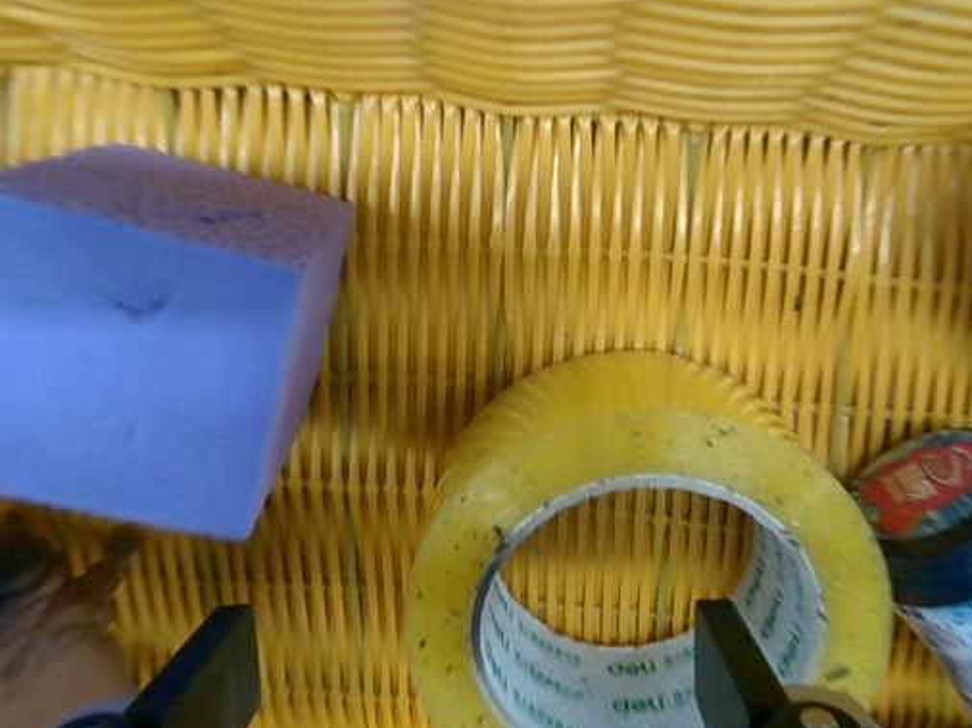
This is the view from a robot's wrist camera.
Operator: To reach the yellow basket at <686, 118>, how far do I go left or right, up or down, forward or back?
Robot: 2.0 inches to the right, then 4.4 inches up, then 1.1 inches forward
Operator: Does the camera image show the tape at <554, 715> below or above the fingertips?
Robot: below
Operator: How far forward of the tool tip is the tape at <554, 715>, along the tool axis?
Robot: 1.0 inches
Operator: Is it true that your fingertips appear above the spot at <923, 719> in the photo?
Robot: yes
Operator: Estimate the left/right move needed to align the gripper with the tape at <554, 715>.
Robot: 0.7 inches to the right
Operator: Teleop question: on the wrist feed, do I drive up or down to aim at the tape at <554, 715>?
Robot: down
